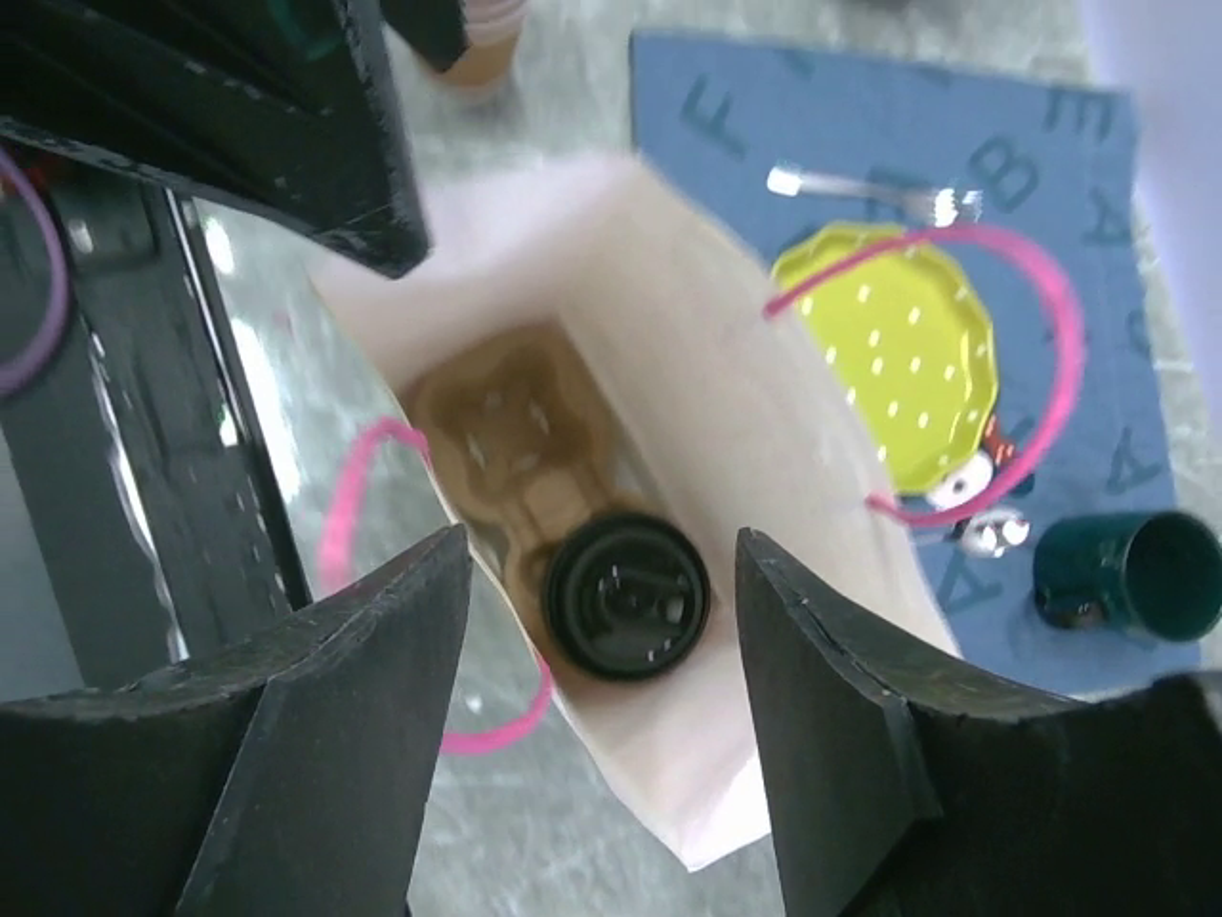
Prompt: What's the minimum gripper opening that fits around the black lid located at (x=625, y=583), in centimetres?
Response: About 8.2 cm, judging by the image.

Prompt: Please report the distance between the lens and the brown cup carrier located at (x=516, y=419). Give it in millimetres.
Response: Around 474 mm.

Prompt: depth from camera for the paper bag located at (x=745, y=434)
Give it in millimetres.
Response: Depth: 318 mm.

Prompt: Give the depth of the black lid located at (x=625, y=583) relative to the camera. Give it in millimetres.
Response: 377 mm or so.

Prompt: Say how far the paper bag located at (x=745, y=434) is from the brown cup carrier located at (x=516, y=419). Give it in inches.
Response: I get 7.8 in.

